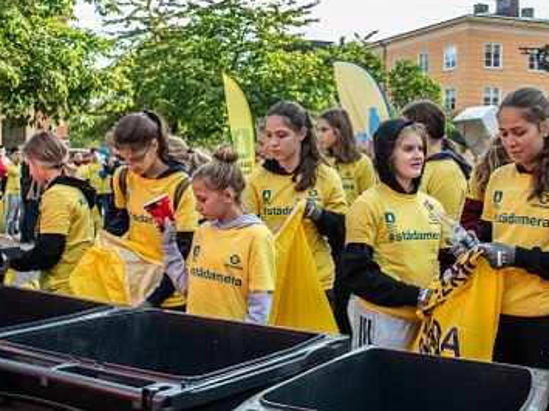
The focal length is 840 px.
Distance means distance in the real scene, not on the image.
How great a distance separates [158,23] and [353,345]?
1997 cm

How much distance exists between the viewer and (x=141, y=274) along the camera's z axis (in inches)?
193

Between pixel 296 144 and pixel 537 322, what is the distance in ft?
5.83

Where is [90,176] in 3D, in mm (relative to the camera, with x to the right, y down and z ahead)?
(-3331, -516, 15204)

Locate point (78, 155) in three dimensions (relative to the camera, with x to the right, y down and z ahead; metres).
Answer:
(-5.59, -1.43, 23.90)

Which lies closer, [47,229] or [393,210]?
[393,210]

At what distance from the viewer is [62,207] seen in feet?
16.3

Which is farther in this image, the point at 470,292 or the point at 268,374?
the point at 470,292

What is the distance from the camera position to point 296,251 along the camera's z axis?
14.8 feet

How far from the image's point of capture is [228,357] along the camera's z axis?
3.10m

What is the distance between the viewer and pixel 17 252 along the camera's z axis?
4527 mm

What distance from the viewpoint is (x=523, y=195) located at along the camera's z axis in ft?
12.3

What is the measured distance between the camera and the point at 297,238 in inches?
178

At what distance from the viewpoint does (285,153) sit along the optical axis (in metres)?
4.79

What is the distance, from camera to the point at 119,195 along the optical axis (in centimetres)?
509

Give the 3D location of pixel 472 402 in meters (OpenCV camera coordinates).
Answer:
(0.62, 0.62, 2.65)

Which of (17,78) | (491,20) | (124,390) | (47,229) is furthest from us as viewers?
(491,20)

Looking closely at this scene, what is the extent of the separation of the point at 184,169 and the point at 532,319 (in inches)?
88.8

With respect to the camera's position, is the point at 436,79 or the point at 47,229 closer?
the point at 47,229

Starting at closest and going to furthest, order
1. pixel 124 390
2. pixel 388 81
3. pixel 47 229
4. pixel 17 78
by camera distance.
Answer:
pixel 124 390 → pixel 47 229 → pixel 17 78 → pixel 388 81

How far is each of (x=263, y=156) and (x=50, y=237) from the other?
135 centimetres

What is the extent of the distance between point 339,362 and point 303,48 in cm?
2549

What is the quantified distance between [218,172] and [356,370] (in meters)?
1.55
